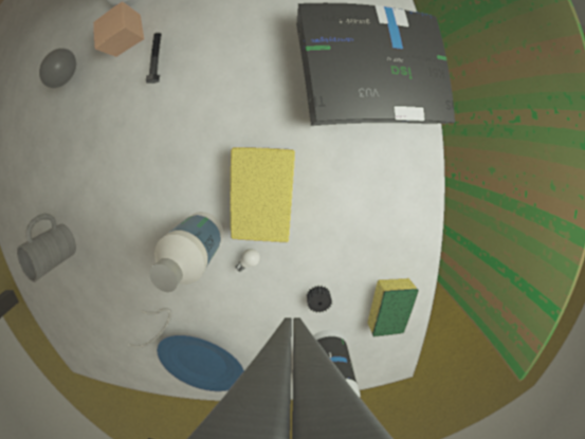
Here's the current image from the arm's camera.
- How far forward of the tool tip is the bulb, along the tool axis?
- 6.5 inches.
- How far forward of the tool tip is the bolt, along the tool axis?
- 6.7 inches.
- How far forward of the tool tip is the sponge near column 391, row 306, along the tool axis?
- 6.1 inches.
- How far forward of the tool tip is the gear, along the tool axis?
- 6.6 inches.
